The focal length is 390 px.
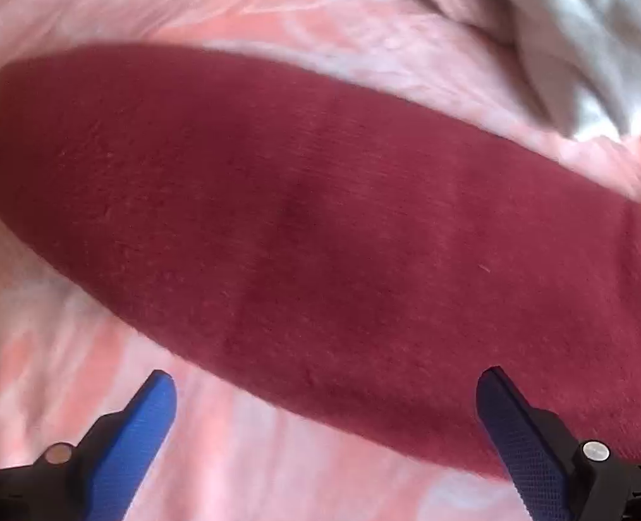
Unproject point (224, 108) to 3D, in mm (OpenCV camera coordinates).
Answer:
(-43, -67, 159)

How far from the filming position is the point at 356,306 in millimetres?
144

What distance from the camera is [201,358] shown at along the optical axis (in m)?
0.131

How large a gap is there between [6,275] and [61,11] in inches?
6.94

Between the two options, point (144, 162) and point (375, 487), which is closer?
point (375, 487)

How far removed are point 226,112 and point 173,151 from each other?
0.029 m

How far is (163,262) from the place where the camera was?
139 mm

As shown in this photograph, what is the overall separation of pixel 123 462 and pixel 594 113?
23.2cm

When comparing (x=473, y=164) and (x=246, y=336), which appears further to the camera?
(x=473, y=164)

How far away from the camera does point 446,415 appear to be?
0.137 metres

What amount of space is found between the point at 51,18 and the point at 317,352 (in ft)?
0.849

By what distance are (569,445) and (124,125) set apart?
0.195 meters

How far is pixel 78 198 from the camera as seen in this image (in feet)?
0.463

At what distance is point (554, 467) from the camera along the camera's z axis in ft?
0.201

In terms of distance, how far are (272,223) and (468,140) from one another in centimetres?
10.2

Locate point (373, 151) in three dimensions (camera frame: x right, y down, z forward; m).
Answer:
(0.023, -0.047, 0.162)

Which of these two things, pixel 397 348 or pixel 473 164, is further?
pixel 473 164

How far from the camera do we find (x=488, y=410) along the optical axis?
0.095m

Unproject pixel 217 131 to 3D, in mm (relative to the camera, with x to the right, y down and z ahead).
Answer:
(-44, -55, 156)

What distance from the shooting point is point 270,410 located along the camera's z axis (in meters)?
0.129

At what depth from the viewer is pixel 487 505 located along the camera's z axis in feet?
0.413
